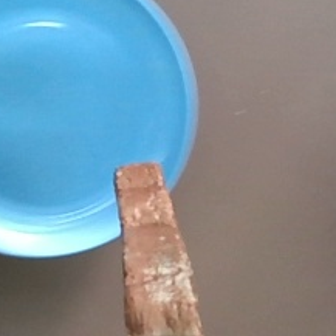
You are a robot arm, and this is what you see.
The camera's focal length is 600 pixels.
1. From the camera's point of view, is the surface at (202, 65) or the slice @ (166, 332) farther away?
The surface at (202, 65)
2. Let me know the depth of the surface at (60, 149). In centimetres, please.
43.9 cm
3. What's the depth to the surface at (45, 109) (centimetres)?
42.7 cm
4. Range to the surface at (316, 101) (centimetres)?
52.2 cm
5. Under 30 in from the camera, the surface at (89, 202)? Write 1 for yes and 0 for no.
1
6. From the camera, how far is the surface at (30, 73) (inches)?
16.4 in
